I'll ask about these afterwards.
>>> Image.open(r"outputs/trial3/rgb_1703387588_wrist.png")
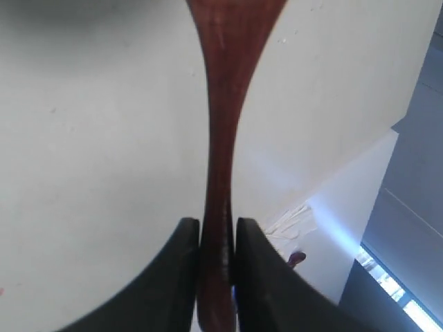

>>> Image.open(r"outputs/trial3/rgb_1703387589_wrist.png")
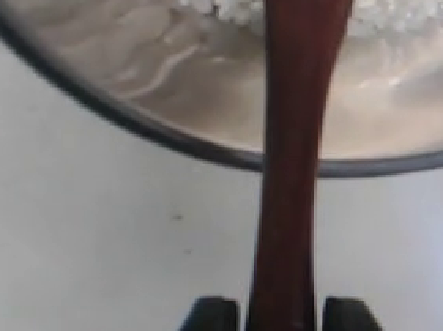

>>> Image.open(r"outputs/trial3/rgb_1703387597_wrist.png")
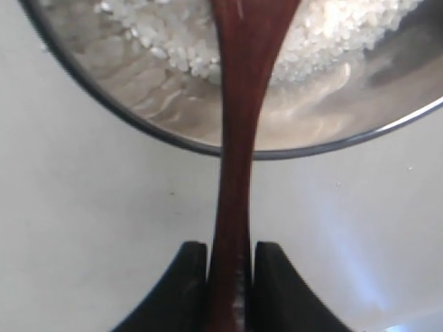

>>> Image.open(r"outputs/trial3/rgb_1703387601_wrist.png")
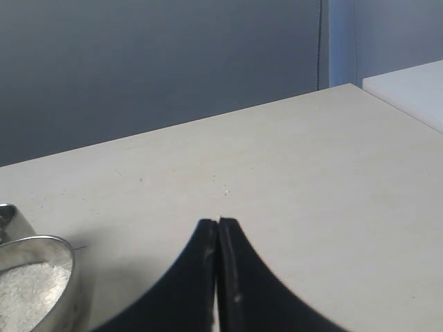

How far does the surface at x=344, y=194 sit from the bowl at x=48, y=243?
roughly 340 millimeters
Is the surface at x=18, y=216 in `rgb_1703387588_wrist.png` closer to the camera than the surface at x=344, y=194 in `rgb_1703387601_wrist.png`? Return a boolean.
true
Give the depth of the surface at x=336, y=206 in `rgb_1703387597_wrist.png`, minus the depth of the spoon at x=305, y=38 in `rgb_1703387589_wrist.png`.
216 millimeters
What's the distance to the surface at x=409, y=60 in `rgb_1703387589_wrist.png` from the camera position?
roughly 142 millimeters
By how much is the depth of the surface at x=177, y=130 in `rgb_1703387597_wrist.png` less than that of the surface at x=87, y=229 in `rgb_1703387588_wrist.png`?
216 millimeters
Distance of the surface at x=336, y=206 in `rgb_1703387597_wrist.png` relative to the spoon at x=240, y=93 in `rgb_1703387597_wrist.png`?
roughly 233 millimeters
